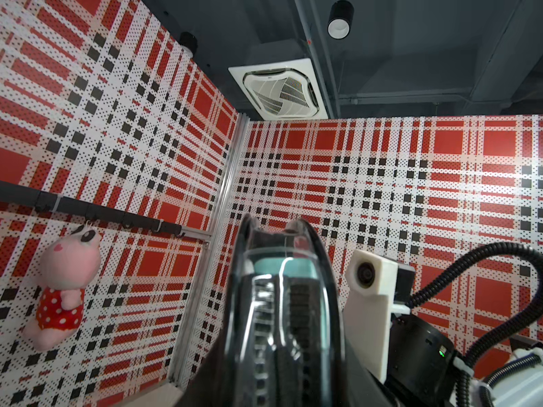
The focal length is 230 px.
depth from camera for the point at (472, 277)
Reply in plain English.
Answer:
It's about 0.543 m away.
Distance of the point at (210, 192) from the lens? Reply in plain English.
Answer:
It's roughly 0.873 m from the lens.
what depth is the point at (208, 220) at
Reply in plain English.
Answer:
0.884 m from the camera.
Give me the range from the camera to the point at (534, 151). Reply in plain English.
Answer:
The depth is 0.551 m.
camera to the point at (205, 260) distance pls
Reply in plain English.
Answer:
Close to 0.877 m.
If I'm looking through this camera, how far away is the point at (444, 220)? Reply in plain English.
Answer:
0.596 m.
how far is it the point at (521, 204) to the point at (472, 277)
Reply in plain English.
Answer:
Just about 0.206 m.
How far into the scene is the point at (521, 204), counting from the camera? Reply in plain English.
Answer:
Looks like 0.538 m.
